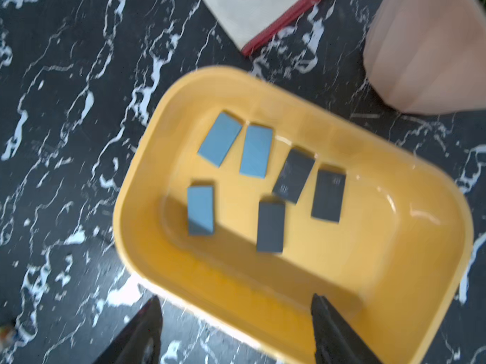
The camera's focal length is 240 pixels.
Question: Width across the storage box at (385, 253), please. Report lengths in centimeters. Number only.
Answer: 16.6

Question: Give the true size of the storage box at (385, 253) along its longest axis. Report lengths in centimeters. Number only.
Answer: 24.4

